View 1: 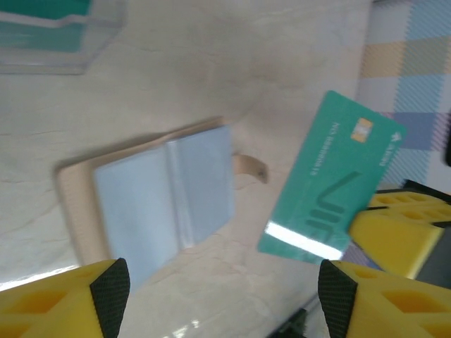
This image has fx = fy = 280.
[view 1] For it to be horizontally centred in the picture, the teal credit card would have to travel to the left.
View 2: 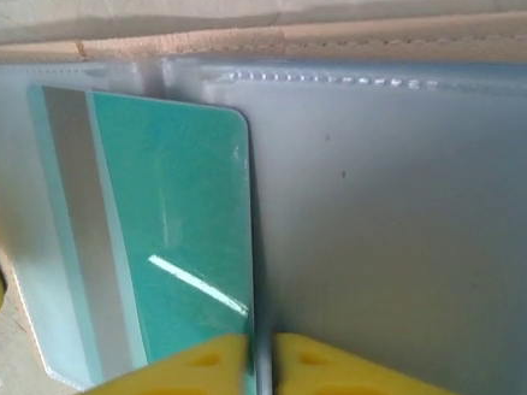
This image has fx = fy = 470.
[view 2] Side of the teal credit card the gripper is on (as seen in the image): right
